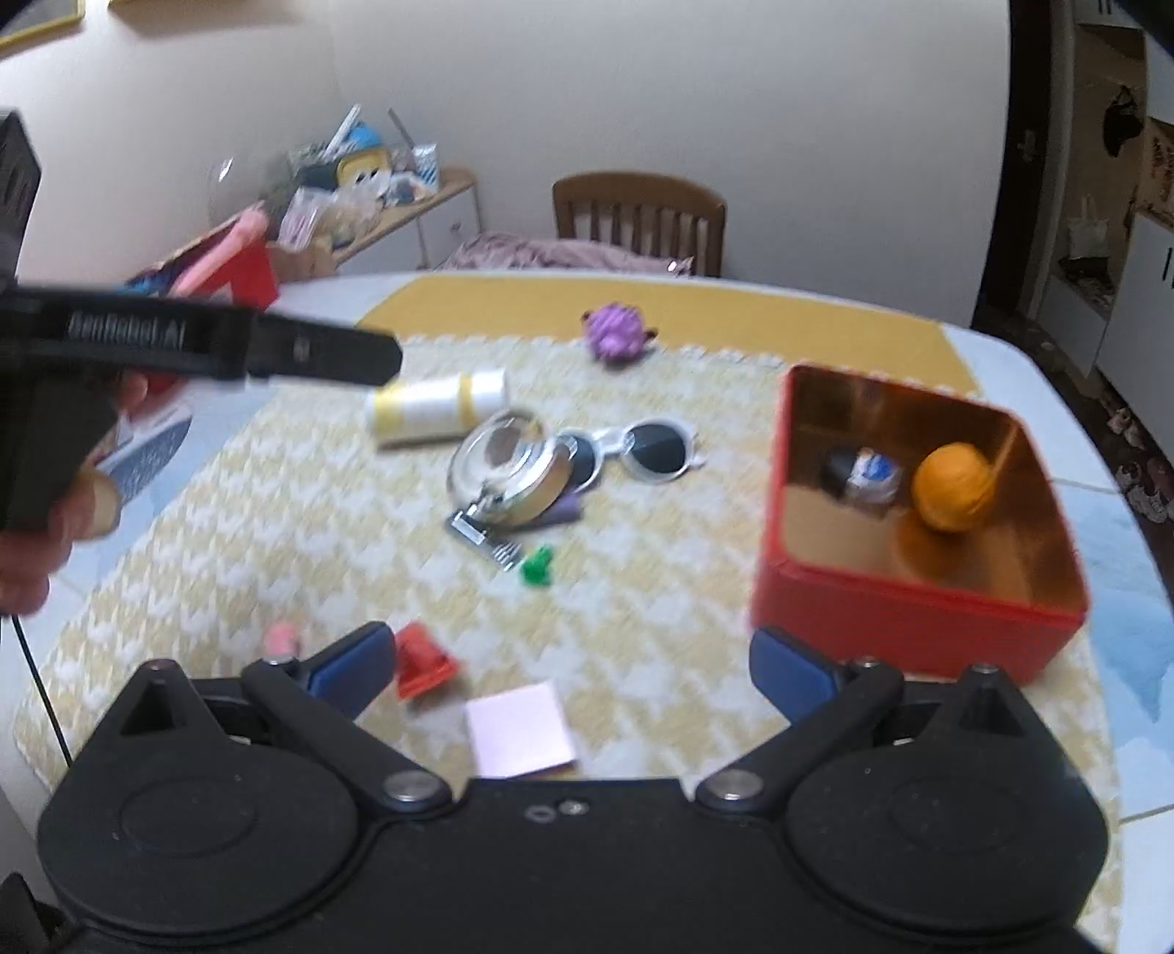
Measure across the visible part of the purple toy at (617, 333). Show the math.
Actual size: about 5.4 cm
Opposite edges: (588, 349), (643, 321)
Size in the image = sqrt((643 - 588)^2 + (349 - 321)^2) = 62 px
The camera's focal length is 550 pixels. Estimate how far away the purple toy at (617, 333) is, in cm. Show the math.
Depth = focal length * actual size / size in the image = 550 * 5.4 / 62 = 47.9 cm
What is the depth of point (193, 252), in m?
0.551
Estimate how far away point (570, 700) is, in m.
0.248
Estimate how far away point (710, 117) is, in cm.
95.8
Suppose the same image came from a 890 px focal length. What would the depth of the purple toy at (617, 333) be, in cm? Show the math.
Depth = focal length * actual size / size in the image = 890 * 5.4 / 62 = 77.5 cm
